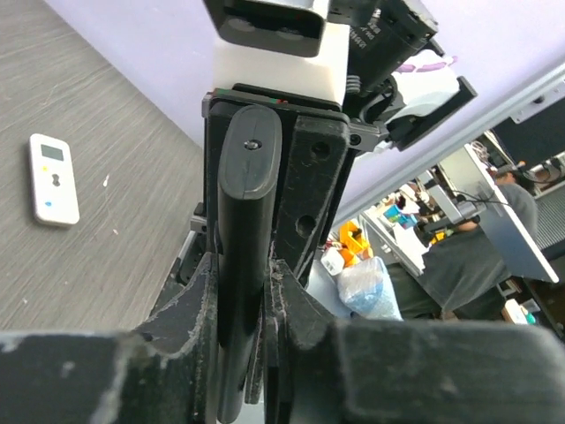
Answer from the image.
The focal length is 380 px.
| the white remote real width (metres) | 0.049 |
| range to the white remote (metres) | 0.467 |
